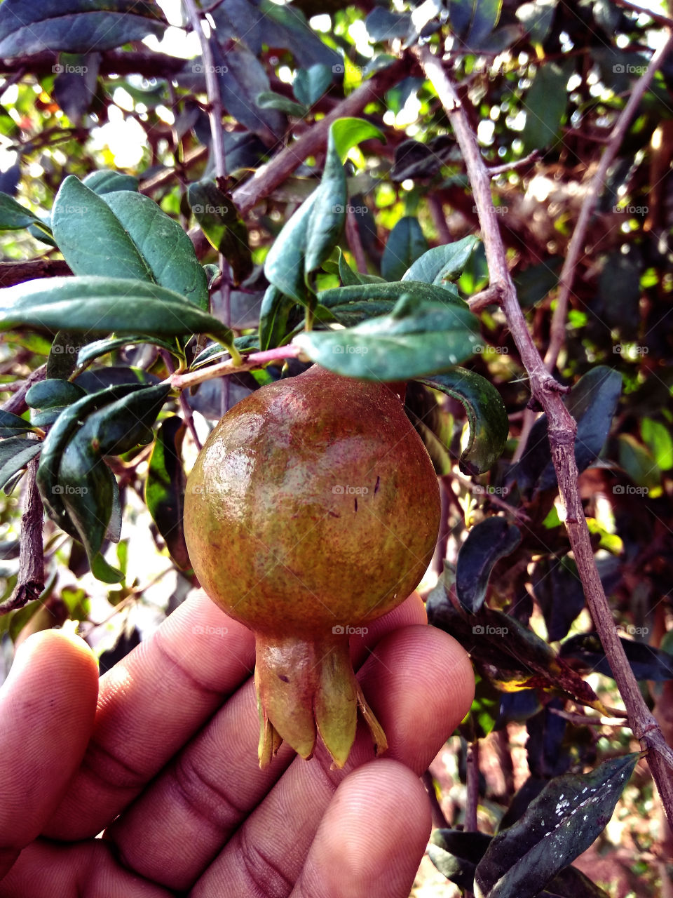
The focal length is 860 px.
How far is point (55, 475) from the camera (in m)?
0.17
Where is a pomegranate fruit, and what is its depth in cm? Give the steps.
Position in the image: (311, 541)
Edge pixels: (303, 756), (317, 365)
Size in the image = sqrt((317 - 303)^2 + (756 - 365)^2) = 391 px
Actual size: about 8.4 cm
Distance from the camera = focal length * actual size / size in the image = 860 * 8.4 / 391 = 18.5 cm
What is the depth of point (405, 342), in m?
0.14
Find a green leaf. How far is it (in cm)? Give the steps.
Position in the image: (92, 468)
Edge pixels: (92, 571), (129, 391)
Size in the image = sqrt((129 - 92)^2 + (571 - 391)^2) = 184 px
Actual size: about 3.6 cm
Distance from the camera = focal length * actual size / size in the image = 860 * 3.6 / 184 = 16.8 cm
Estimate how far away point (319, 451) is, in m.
0.18
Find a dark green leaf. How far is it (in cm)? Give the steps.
Position in the image: (397, 342)
Edge pixels: (307, 355), (476, 331)
Size in the image = sqrt((476 - 307)^2 + (355 - 331)^2) = 171 px
Actual size: about 2.8 cm
Distance from the camera = focal length * actual size / size in the image = 860 * 2.8 / 171 = 14.1 cm
